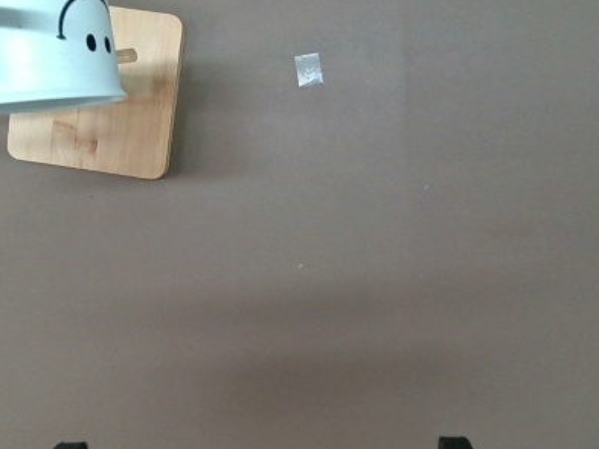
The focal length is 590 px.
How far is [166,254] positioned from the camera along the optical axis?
1.960 ft

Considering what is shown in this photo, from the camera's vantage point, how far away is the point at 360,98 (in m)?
0.572

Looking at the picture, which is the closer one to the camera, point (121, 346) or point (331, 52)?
point (331, 52)

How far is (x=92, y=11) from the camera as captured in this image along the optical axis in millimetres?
325

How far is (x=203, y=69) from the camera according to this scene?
0.577 m

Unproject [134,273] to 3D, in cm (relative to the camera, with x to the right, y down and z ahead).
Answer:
(-16.7, 5.0, 60.1)

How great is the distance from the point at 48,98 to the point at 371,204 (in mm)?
342

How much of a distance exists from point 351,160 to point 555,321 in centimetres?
26.0

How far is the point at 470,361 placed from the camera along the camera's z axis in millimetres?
592

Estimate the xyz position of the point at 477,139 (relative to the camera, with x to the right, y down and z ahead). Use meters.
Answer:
(0.173, -0.083, 0.570)

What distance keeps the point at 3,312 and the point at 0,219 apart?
97mm

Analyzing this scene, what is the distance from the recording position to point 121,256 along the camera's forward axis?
0.600 m

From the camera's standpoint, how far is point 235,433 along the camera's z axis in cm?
61.2

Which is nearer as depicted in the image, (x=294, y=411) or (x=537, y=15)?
(x=537, y=15)

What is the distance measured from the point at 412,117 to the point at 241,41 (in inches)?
7.12

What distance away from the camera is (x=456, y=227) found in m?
0.580

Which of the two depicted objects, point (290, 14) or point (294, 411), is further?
point (294, 411)

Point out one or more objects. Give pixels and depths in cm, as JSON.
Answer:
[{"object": "small scrap", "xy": [307, 69], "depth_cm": 57.2}]
